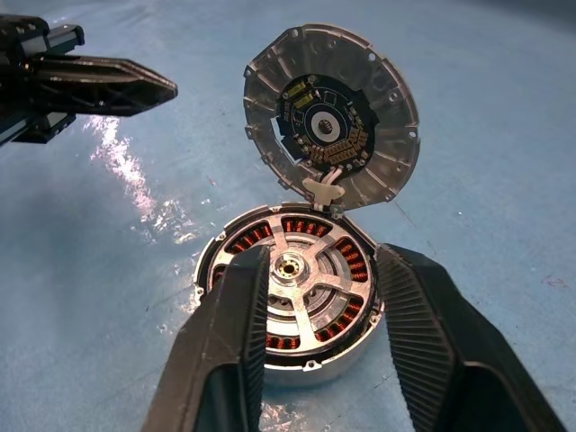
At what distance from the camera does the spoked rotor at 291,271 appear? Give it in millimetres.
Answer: 184
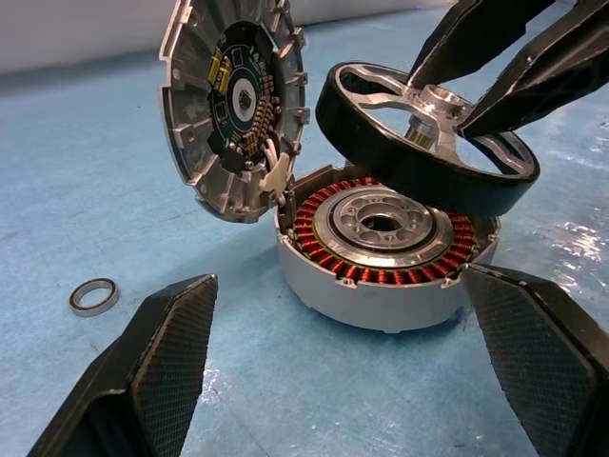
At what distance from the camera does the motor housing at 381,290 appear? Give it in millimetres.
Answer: 127
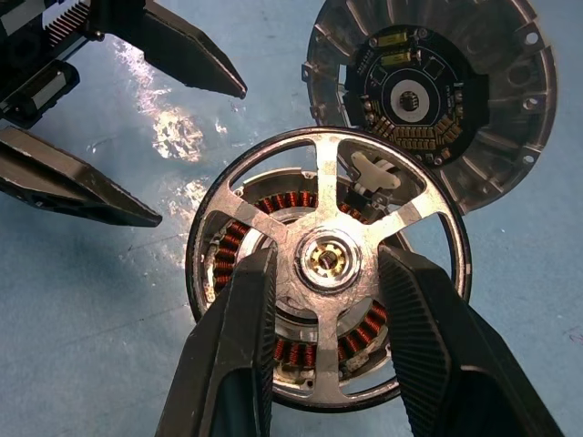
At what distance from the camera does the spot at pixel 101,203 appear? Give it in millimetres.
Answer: 115
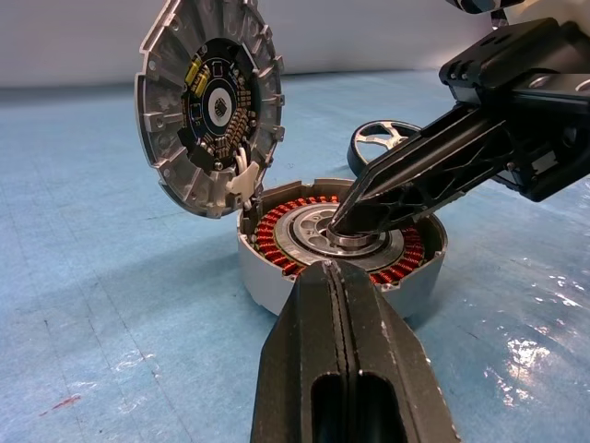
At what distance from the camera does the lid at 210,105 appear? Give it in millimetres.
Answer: 145
